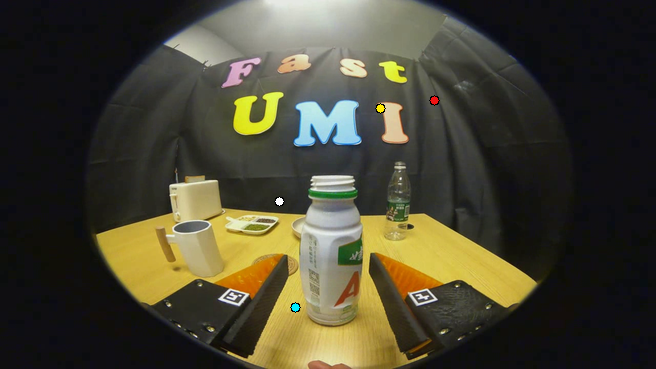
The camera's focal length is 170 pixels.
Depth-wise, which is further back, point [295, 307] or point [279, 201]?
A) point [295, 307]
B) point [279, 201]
B

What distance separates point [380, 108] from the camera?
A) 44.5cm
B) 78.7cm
B

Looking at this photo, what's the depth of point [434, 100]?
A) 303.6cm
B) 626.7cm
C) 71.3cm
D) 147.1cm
C

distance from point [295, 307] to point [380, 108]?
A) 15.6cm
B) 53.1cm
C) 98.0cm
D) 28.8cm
C

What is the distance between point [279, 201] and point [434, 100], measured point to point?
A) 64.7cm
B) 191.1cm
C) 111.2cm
C

